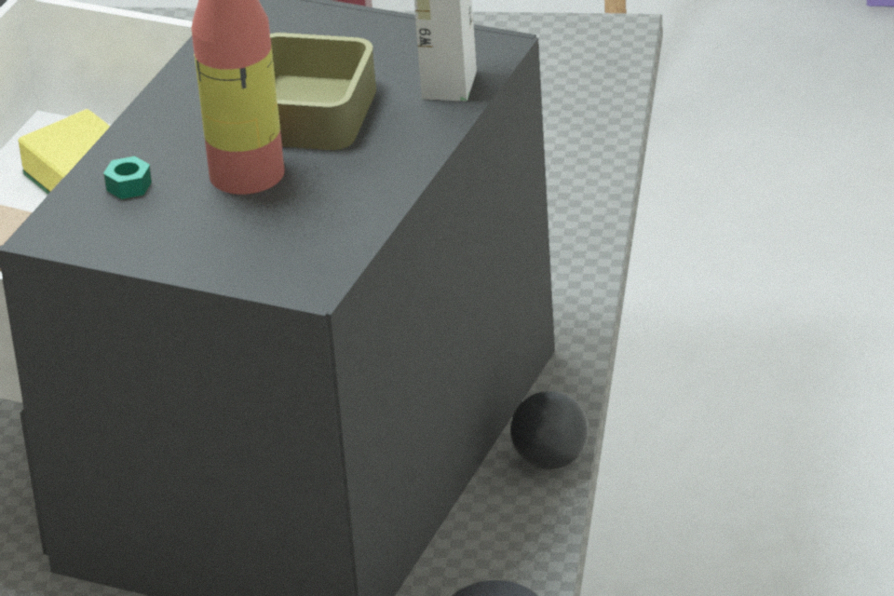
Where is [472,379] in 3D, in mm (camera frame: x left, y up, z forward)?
(-21, -68, 2854)

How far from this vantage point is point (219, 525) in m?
2.716

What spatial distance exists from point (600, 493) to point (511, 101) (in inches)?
43.03

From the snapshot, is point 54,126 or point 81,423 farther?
point 54,126

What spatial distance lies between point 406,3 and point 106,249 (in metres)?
2.160

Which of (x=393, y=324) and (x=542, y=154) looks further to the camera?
(x=542, y=154)

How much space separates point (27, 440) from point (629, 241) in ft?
2.256

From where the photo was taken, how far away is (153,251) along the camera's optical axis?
2626 millimetres

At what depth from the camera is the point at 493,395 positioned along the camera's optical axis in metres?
2.909

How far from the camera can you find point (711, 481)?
3.840m

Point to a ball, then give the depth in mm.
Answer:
(549, 429), 2857 mm

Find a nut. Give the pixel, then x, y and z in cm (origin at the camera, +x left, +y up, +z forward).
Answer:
[128, 178], at (25.1, 9.4, 268.2)

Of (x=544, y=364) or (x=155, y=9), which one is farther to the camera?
(x=155, y=9)

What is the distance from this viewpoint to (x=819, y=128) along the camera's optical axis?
442.3cm

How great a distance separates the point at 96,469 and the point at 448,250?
0.333 meters

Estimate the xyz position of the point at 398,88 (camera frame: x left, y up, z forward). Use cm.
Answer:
(4.0, 17.2, 279.8)

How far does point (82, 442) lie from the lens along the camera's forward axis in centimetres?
272.5

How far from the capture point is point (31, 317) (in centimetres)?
266.8

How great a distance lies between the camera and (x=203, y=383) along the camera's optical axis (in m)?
2.633
